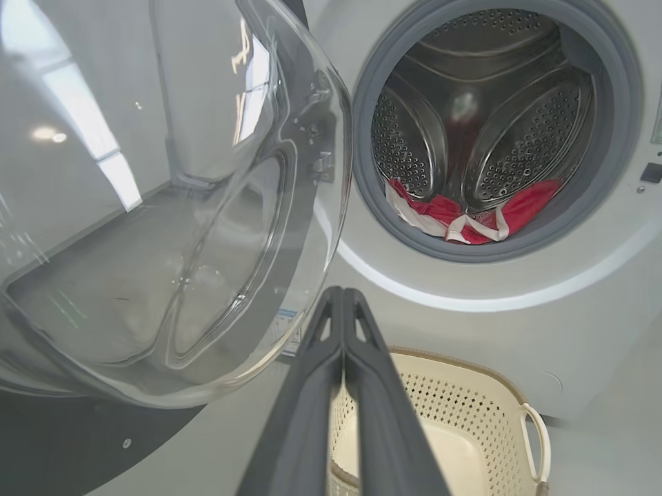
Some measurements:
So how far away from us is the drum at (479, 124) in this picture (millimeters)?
approx. 677 millimeters
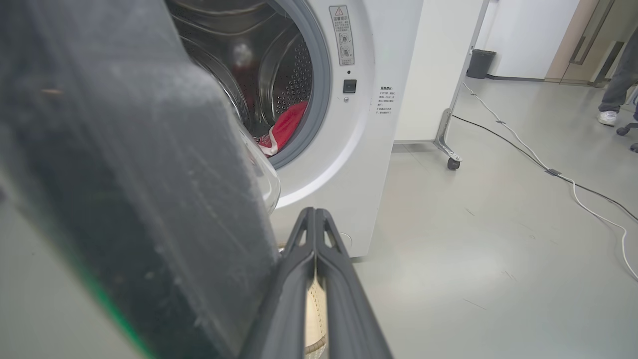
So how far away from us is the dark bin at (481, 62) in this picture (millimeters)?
approx. 2780 millimeters
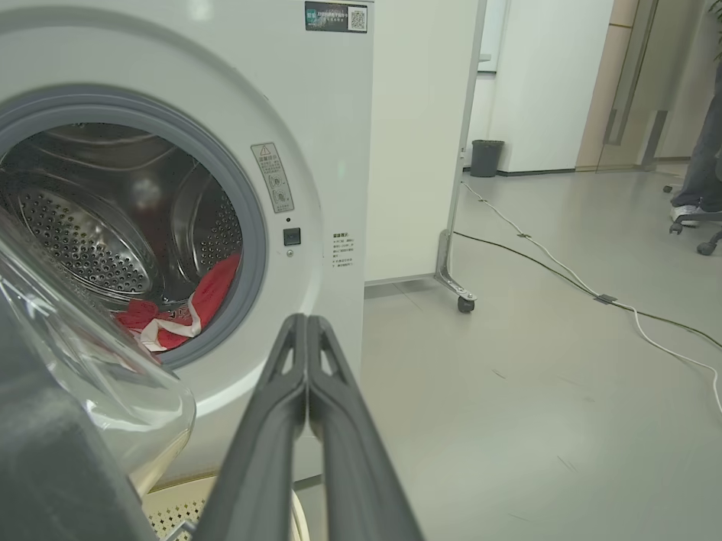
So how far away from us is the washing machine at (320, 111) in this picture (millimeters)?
approx. 386 millimeters
